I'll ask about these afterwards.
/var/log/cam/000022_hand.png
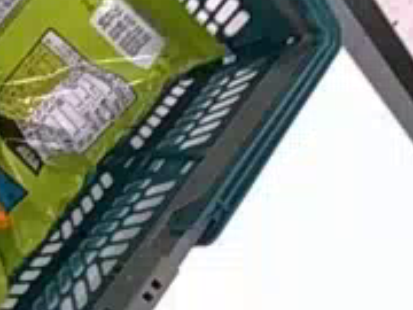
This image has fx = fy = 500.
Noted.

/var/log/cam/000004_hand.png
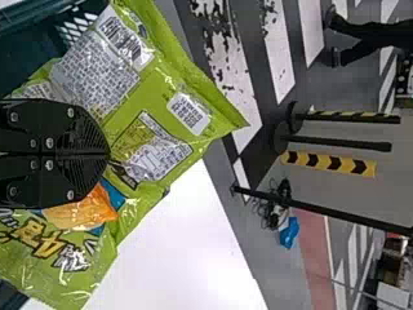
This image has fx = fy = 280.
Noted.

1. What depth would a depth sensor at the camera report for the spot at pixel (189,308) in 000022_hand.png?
38.9 cm
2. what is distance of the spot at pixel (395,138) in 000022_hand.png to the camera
52.8 cm
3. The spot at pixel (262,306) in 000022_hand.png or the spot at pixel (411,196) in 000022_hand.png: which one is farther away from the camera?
The spot at pixel (411,196) in 000022_hand.png
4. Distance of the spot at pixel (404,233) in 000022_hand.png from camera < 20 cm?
No
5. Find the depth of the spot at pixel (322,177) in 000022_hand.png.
47.0 cm
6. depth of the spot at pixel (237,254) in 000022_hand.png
41.5 cm
